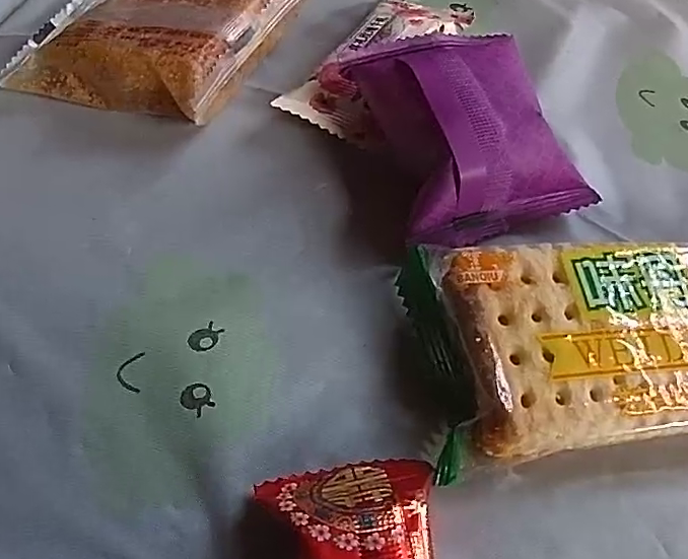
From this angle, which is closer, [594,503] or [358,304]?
[594,503]

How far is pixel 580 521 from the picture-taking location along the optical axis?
12.2 centimetres

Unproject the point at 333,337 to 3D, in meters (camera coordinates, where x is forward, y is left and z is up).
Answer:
(0.145, 0.002, -0.013)

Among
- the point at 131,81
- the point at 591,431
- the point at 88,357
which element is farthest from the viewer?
the point at 131,81

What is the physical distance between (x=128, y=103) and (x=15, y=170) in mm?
40

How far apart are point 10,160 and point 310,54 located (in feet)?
0.335

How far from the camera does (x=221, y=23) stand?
0.177m

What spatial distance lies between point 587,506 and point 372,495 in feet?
0.169

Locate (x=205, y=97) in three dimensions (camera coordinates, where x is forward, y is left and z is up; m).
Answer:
(0.171, 0.038, 0.054)

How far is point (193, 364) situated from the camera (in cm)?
14.0

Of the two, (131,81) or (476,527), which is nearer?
(476,527)

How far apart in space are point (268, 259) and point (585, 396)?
0.082 metres

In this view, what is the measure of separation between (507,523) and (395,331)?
51mm

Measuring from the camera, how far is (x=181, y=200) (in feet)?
0.549

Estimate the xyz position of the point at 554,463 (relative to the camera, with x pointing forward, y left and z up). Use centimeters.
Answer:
(12.9, -4.7, -3.9)

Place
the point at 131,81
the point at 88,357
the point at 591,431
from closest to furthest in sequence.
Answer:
1. the point at 591,431
2. the point at 88,357
3. the point at 131,81

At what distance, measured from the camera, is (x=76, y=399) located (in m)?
0.135

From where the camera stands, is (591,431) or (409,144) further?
(409,144)

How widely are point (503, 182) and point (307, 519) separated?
9.4cm

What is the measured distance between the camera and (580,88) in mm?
201

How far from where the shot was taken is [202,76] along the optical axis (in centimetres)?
17.0

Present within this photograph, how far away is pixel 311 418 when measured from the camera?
0.134 m

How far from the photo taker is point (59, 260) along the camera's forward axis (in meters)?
0.157
